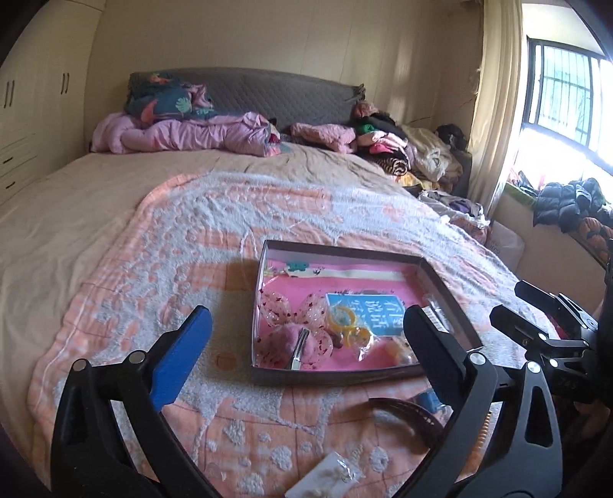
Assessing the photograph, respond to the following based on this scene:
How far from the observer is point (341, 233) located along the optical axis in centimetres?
52.5

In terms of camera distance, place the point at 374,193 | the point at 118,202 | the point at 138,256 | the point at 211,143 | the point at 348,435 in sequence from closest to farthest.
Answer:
the point at 348,435
the point at 138,256
the point at 118,202
the point at 374,193
the point at 211,143

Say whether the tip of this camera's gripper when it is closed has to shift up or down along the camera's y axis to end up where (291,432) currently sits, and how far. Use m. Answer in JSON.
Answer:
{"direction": "down", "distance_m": 0.136}

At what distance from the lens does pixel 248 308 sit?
0.954ft

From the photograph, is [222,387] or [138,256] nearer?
[222,387]

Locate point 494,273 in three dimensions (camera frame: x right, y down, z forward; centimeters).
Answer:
(51.0, 7.9, 48.4)

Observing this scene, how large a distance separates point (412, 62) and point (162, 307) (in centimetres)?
284.3

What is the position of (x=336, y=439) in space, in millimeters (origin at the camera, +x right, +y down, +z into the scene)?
(28, 182, 162)

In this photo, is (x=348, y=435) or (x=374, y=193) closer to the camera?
(x=348, y=435)

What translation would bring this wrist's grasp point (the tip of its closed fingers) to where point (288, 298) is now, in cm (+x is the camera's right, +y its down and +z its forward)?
(-2.3, 4.0, 18.9)

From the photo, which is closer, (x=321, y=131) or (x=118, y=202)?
(x=118, y=202)

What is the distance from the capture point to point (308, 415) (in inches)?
7.14

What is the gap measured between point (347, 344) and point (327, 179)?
0.755 metres

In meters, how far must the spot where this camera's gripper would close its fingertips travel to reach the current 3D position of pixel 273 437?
0.142

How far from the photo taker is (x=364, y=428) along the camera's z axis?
174mm

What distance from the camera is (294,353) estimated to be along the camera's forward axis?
0.677ft

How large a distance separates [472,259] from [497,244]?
120.4 cm

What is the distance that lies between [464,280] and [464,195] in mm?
1588

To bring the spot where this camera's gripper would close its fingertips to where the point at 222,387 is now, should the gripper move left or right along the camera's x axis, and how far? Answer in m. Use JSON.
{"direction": "left", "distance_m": 0.082}

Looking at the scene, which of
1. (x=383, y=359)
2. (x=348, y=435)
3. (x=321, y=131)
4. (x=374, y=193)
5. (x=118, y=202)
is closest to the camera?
(x=348, y=435)

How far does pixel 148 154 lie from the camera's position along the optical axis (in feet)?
3.217

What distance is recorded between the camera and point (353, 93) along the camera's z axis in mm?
1791

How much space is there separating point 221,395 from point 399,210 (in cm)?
73.3

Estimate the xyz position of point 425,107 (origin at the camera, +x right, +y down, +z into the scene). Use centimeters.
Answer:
(133.1, -151.9, 206.3)

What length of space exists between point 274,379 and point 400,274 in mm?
314

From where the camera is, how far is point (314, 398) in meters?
0.199

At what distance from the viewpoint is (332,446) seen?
0.156 m
